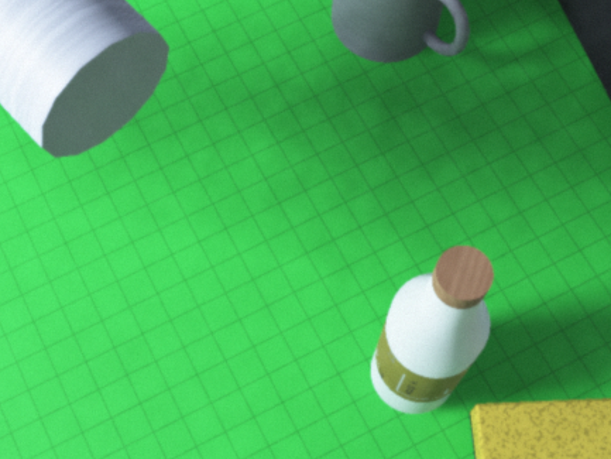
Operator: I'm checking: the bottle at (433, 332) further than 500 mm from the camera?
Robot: yep
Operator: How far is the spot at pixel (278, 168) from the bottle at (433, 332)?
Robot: about 259 mm
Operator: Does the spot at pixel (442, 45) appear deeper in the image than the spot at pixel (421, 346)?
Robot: yep
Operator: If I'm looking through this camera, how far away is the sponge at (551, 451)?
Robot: about 752 mm
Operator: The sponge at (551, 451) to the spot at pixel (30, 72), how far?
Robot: about 470 mm
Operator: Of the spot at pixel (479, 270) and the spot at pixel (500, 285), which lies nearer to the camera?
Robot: the spot at pixel (479, 270)
